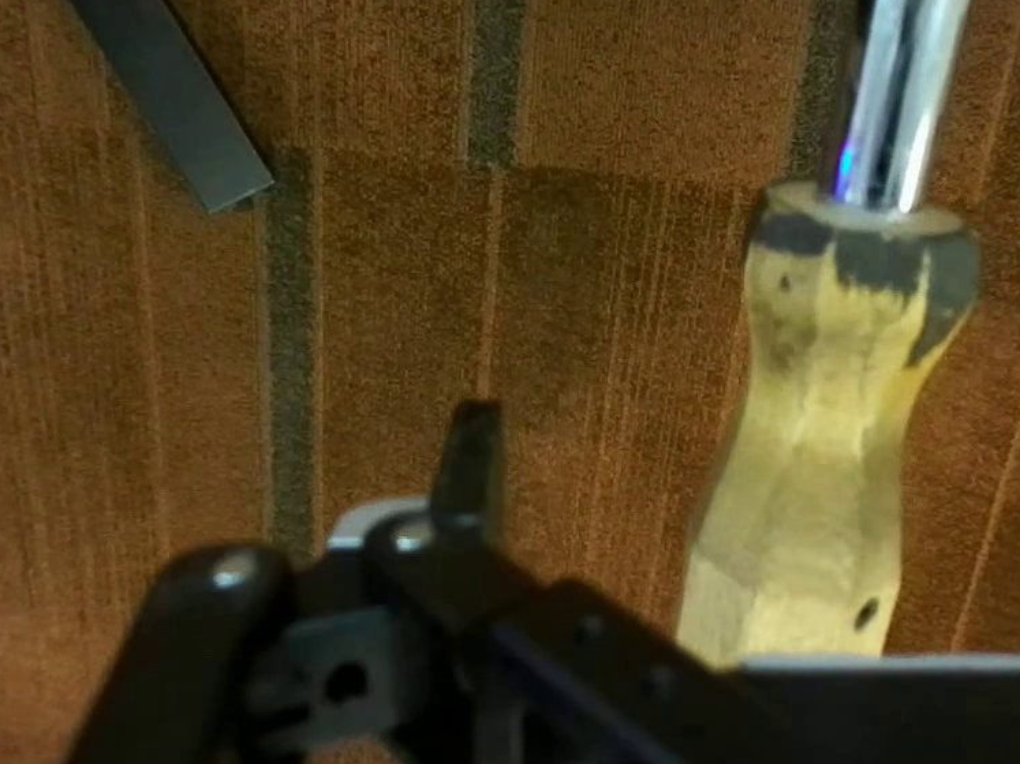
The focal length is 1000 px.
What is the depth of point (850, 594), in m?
0.147
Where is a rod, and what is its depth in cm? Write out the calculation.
Pixel: (904, 108)
Opposite edges: (859, 1), (961, 25)
Size in the image = sqrt((961 - 859)^2 + (25 - 1)^2) = 105 px
Real size ≈ 1.4 cm
Distance = focal length * real size / size in the image = 1000 * 1.4 / 105 = 13.3 cm
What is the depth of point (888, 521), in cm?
14.7
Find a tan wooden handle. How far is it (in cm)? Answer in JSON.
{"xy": [862, 278], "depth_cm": 12.9}
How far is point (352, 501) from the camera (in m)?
1.082
